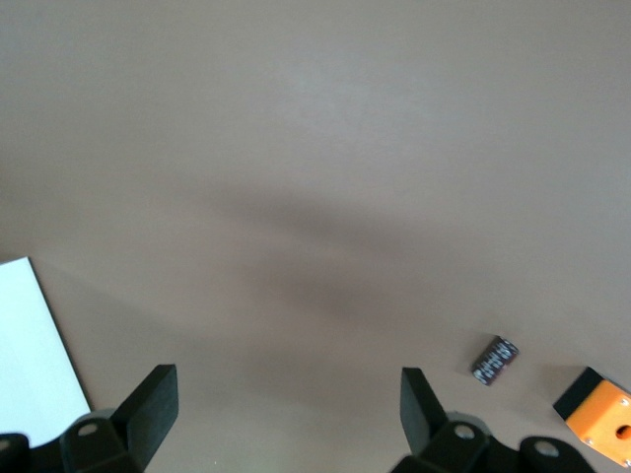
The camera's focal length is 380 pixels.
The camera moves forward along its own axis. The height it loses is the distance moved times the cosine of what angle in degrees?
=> about 13°
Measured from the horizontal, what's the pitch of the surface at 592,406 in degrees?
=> about 90°
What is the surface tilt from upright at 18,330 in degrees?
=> about 1°
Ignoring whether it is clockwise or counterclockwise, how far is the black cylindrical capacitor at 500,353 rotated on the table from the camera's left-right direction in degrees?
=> about 56°
